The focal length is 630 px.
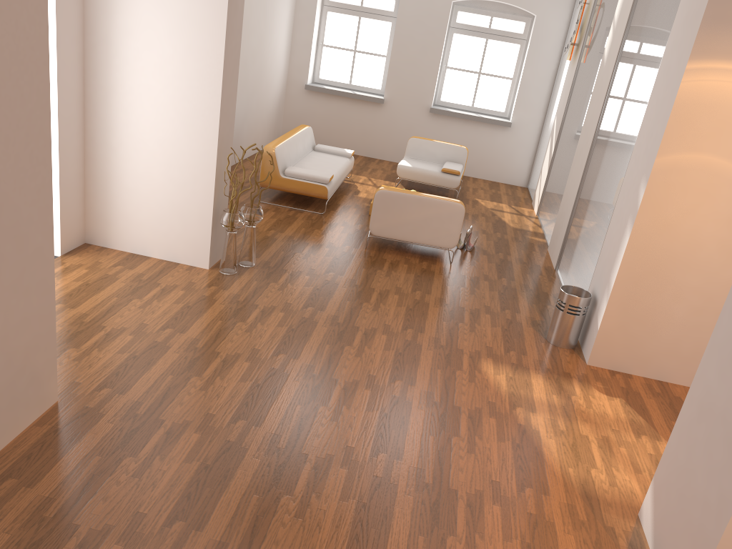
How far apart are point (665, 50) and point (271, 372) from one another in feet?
11.8

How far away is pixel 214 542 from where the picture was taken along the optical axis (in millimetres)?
2717

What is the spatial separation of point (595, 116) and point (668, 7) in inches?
66.5

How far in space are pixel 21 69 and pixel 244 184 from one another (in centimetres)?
539

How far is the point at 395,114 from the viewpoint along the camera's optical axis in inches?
414

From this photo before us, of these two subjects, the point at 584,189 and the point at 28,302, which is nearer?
the point at 28,302

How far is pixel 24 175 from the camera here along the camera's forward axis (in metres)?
2.78

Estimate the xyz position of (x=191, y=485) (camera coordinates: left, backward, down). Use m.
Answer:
(0.83, -3.01, 1.00)

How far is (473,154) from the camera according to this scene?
10.5m

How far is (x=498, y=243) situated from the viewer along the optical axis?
24.3 ft

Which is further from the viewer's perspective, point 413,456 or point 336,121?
point 336,121

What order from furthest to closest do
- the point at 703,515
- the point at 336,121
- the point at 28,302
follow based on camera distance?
1. the point at 336,121
2. the point at 28,302
3. the point at 703,515

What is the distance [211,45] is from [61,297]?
7.02 ft

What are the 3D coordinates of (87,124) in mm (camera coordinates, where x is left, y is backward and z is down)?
(2239, -5099, -1210)

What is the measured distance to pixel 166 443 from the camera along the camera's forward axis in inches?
128

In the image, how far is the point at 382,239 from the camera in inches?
270

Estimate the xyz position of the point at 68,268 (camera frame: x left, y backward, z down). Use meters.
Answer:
(2.33, -4.97, -0.05)

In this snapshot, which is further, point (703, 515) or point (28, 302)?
point (28, 302)

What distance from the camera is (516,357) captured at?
15.7 ft

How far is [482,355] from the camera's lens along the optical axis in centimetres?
472

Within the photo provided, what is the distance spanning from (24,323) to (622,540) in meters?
3.09

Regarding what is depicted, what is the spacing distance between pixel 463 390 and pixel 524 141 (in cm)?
707

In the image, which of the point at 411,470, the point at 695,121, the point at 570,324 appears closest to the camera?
the point at 411,470
